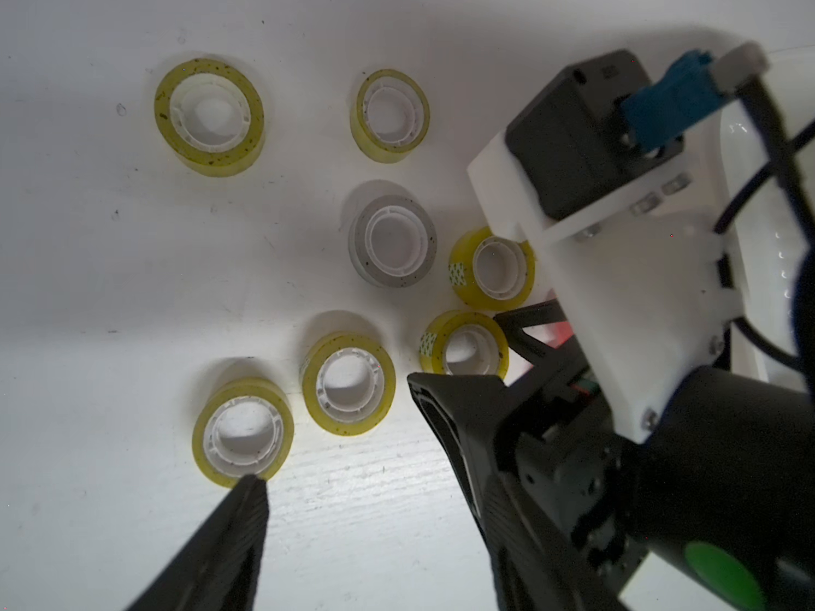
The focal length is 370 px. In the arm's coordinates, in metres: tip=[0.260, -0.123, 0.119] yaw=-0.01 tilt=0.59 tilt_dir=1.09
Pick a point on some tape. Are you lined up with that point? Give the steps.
Tape: at (207, 101)
Going straight down, the gripper lands at: (325, 398)
Error right in the picture ≈ -0.058 m
Error up in the picture ≈ 0.141 m
Picture right, in the arm's axes = (cos(yaw), sin(yaw)) = (cos(-0.01), sin(-0.01)) = (1.000, -0.010)
Picture up, in the arm's axes = (-sin(yaw), cos(yaw)) = (0.010, 1.000)
Move = error right * picture right + error up * picture up = -0.058 * (1.000, -0.010) + 0.141 * (0.010, 1.000) = (-0.057, 0.142) m
Target = tip + move = (0.260, -0.123) + (-0.057, 0.142) = (0.203, 0.019) m
Distance to move = sqrt((-0.057)^2 + 0.142^2) = 0.153 m
Lined up (within 0.02 m)? 0.153 >= 0.02, so no
